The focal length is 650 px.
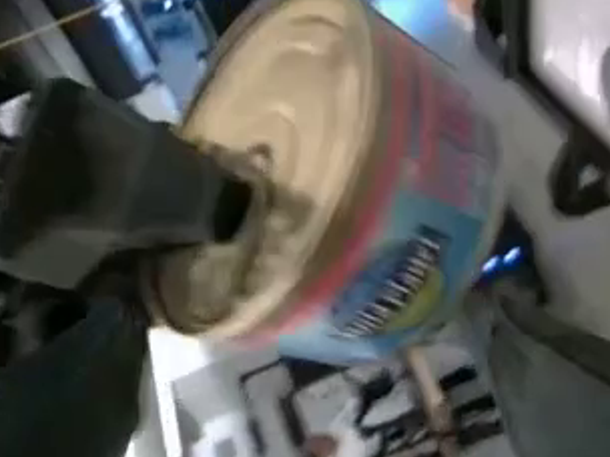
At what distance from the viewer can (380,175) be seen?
14.6 centimetres

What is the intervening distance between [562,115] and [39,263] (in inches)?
21.49

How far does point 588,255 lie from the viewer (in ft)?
10.047

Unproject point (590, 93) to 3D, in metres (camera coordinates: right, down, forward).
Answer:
(0.240, -0.115, 0.567)

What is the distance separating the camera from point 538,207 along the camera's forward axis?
340.1 centimetres

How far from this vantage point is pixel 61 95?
17.5 centimetres

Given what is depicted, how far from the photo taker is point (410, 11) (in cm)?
383.0

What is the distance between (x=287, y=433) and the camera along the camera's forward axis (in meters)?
4.132

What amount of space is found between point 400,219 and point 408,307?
0.078 feet

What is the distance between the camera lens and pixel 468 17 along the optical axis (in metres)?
0.736

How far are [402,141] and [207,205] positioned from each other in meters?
0.050

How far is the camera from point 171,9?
4.466 metres

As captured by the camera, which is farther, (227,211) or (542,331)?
(227,211)

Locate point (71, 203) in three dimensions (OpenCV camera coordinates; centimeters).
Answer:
(-6.6, -0.7, 17.8)

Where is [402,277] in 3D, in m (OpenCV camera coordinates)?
(0.023, 0.012, 0.157)

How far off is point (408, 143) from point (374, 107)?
0.012 metres

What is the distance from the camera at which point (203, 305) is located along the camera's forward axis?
0.171 meters

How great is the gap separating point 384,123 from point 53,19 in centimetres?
485.3

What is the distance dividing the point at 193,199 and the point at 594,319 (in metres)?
3.480
